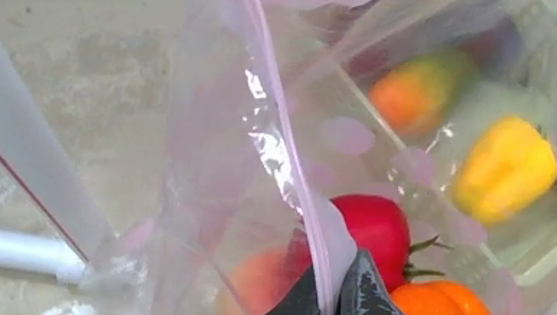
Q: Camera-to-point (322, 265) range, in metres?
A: 0.120 m
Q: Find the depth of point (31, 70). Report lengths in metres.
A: 0.542 m
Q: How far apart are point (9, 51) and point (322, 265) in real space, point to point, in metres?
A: 0.495 m
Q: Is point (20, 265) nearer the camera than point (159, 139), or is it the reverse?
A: point (20, 265)
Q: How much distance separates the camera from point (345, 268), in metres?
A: 0.128 m
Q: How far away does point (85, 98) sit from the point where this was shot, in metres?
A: 0.536 m
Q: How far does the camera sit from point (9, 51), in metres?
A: 0.548 m
